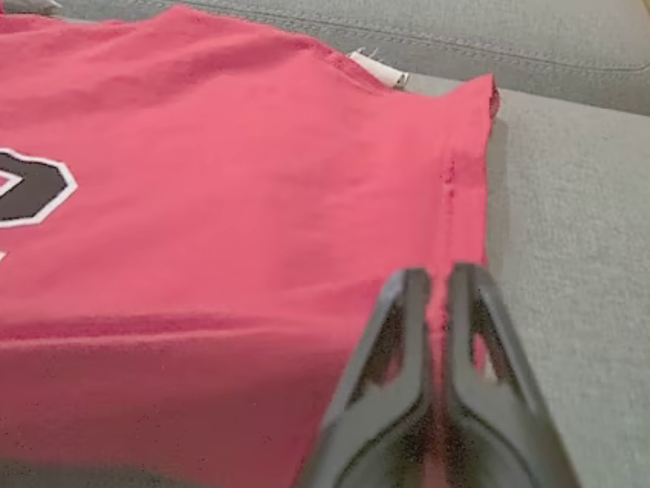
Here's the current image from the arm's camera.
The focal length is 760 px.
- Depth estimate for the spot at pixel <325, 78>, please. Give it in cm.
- 33.7 cm
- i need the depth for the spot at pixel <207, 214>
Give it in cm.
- 24.5 cm
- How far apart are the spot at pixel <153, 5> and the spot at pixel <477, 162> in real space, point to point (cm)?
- 36.6 cm
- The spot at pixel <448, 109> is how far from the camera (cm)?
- 31.2 cm
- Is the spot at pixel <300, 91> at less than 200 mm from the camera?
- no
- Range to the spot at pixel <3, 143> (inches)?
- 11.0 in
